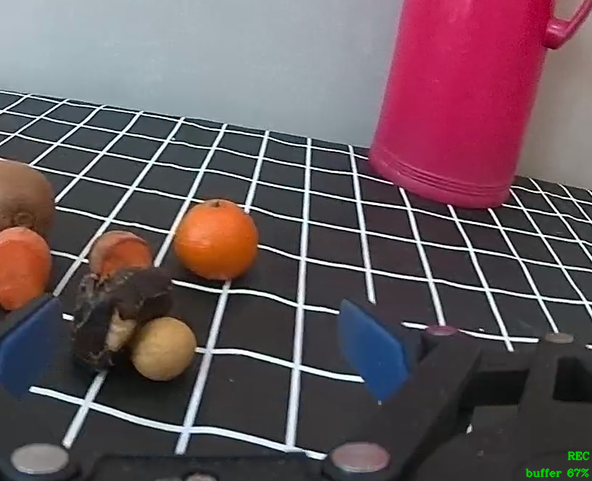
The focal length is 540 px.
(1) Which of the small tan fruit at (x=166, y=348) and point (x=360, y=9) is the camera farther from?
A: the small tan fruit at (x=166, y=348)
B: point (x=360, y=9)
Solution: B: point (x=360, y=9)
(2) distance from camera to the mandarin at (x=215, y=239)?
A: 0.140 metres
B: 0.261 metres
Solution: B: 0.261 metres
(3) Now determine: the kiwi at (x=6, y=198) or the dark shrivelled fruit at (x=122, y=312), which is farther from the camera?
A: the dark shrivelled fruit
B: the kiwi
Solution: B: the kiwi
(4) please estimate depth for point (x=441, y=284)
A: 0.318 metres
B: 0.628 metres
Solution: A: 0.318 metres
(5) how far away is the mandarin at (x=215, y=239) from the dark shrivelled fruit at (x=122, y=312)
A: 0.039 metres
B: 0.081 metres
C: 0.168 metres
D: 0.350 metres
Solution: B: 0.081 metres
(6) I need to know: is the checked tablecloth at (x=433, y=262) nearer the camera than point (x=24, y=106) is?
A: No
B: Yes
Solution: B: Yes
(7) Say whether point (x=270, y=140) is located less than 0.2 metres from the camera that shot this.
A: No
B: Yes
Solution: A: No
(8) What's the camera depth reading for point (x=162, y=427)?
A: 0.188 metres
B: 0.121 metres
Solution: A: 0.188 metres
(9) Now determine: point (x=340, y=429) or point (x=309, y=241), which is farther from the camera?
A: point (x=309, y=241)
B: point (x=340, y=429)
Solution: A: point (x=309, y=241)
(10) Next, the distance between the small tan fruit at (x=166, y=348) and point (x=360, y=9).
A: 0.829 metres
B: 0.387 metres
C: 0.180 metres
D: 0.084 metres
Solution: B: 0.387 metres
